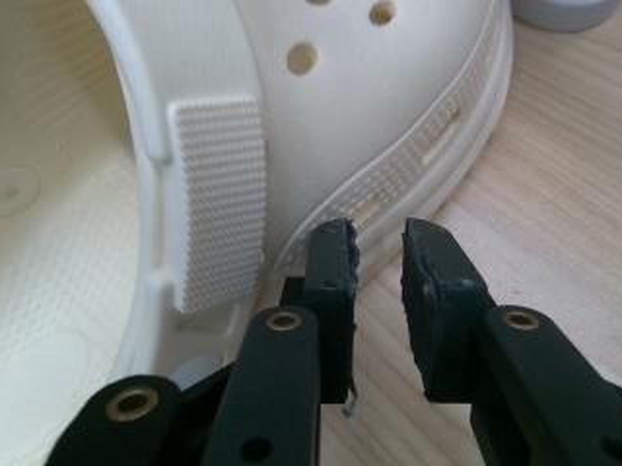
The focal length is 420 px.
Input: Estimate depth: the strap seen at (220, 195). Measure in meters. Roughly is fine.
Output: 0.07 m.
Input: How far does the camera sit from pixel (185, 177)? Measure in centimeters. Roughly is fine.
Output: 6 cm.
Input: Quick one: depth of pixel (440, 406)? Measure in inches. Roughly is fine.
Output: 5 in.
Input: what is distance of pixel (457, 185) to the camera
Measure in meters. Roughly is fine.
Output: 0.14 m.
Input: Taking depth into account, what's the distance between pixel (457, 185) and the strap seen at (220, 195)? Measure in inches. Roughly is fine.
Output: 4 in.
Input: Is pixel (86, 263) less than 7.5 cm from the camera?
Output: No.
